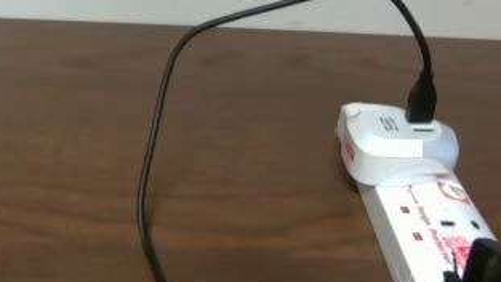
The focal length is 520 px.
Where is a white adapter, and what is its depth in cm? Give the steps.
Location: (397, 153)
Endpoints: (377, 240), (472, 202)
Size in pixels = √((472 − 377)² + (240 − 202)²) = 102 px
Real size ≈ 6.6 cm
Distance from the camera = focal length × real size ÷ size in pixels = 520 × 6.6 ÷ 102 = 33.6 cm
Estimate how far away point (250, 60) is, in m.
0.54
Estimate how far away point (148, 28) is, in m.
0.61
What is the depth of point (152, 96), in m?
0.48
